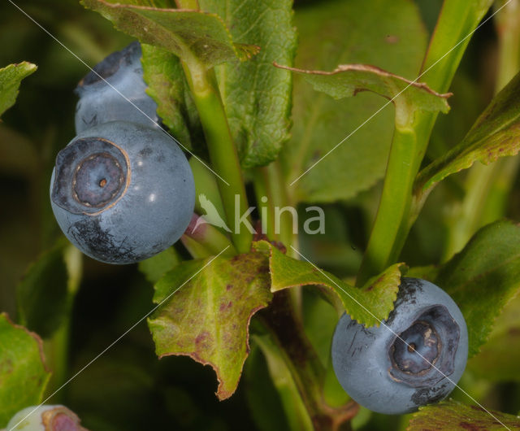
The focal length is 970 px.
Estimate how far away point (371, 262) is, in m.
0.06
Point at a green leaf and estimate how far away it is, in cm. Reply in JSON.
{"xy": [378, 85], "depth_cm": 5.2}
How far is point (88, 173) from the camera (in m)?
0.05
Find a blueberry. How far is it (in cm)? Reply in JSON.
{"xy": [122, 191], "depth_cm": 5.1}
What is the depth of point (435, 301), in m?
0.05
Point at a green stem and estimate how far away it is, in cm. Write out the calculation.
Pixel: (220, 150)
Edge pixels: (194, 58), (248, 250)
Size in pixels = √((248 − 194)² + (250 − 58)²) = 199 px
Real size ≈ 1.1 cm
Depth = focal length × real size / size in pixels = 970 × 1.1 / 199 = 5.4 cm
